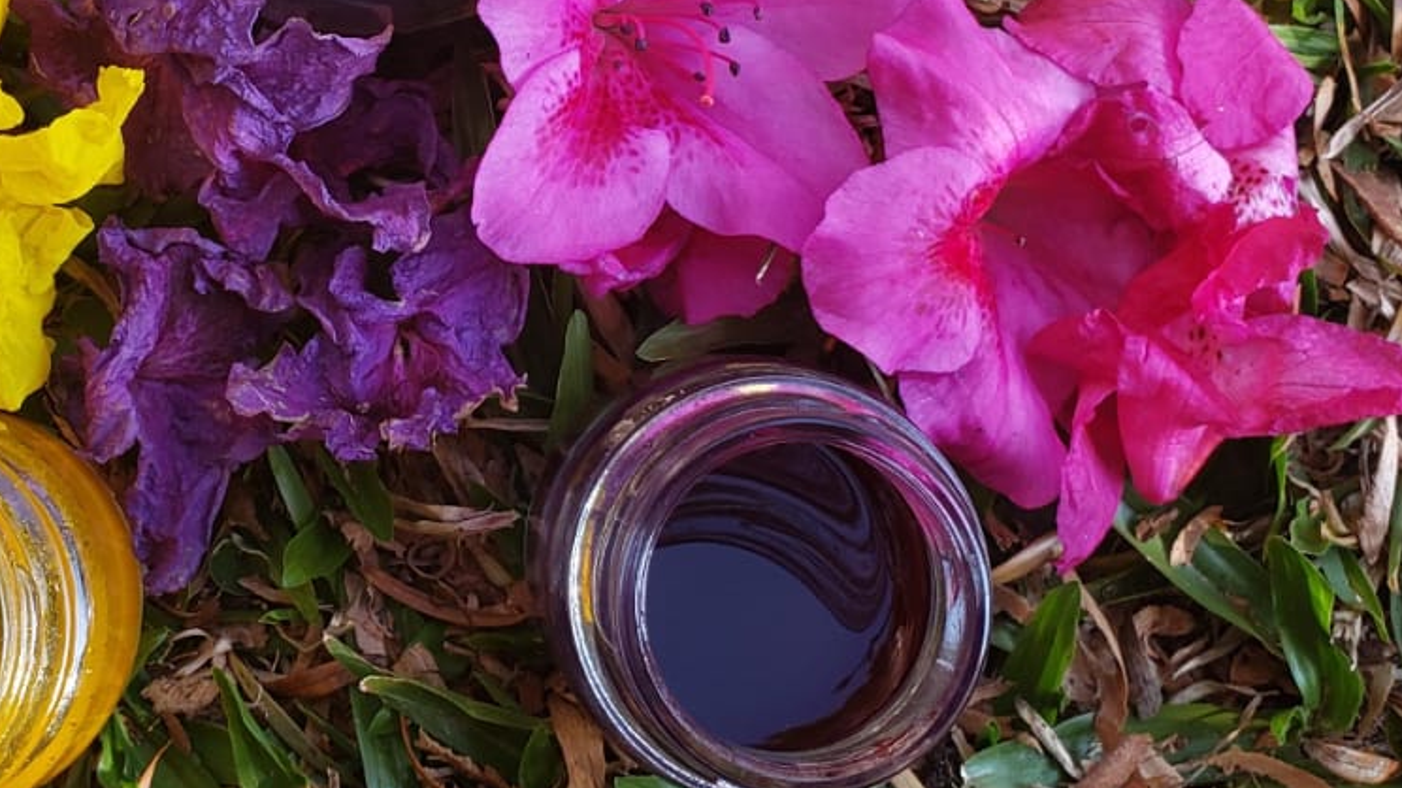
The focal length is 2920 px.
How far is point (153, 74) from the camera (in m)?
0.41
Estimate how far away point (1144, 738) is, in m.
0.43
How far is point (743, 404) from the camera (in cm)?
40.0
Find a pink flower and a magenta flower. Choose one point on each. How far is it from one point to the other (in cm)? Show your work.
Pink flower: pixel (1090, 244), depth ~ 41.9 cm
Magenta flower: pixel (683, 66), depth ~ 41.2 cm
Offset across the image ~ 6.4 cm
Depth offset = 41.9 - 41.2 = 0.7 cm
Straight-line distance = sqrt(offset across the image**2 + depth offset**2) = sqrt(6.4**2 + 0.7**2) = 6.4 cm
